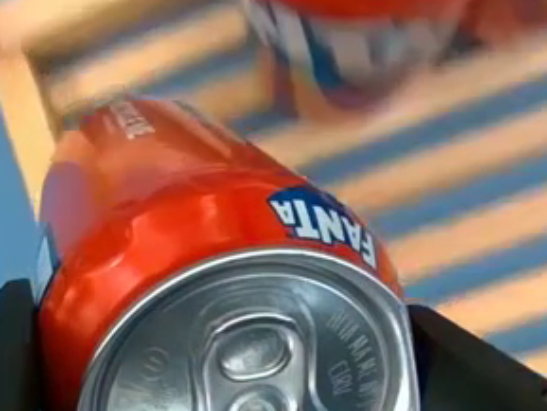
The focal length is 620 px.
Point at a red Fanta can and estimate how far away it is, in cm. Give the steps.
Position in the image: (229, 372)
Opposite edges: (41, 337), (406, 318)
Apparent span = sqrt((406 - 41)^2 + (337 - 318)^2) = 365 px
Actual span: about 5.2 cm
Distance from the camera = focal length * actual span / apparent span = 620 * 5.2 / 365 = 8.8 cm
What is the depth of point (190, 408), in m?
0.086
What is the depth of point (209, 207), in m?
0.084
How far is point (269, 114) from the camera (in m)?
0.237
